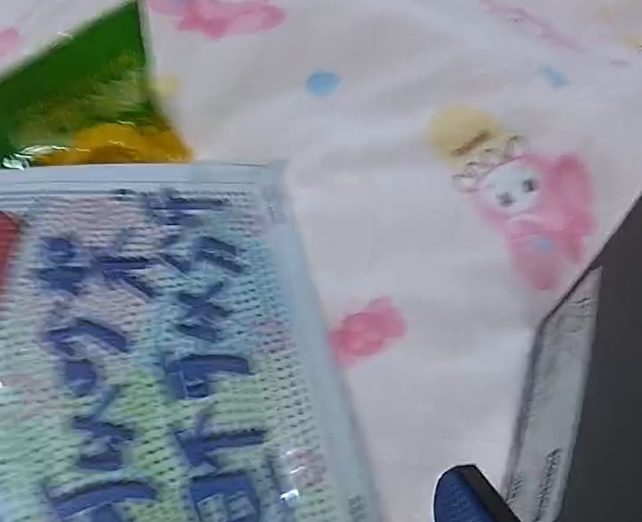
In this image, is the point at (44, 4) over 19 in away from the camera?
no

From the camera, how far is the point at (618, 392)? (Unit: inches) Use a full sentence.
The point at (618, 392) appears at a camera distance of 5.8 in.

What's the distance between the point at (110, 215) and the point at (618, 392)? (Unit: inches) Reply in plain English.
Straight-line distance, the point at (110, 215) to the point at (618, 392): 7.1 in.

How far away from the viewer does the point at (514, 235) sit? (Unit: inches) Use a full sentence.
From the lens, the point at (514, 235) is about 9.9 in away.

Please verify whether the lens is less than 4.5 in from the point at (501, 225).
no

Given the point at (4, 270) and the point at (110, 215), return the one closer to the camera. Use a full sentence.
Of the point at (4, 270) and the point at (110, 215), the lower depth value goes to the point at (4, 270).

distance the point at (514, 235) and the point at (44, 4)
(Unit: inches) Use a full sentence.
The distance separating the point at (514, 235) and the point at (44, 4) is roughly 11.8 in.

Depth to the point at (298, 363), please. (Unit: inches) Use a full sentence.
The image puts the point at (298, 363) at a depth of 7.5 in.

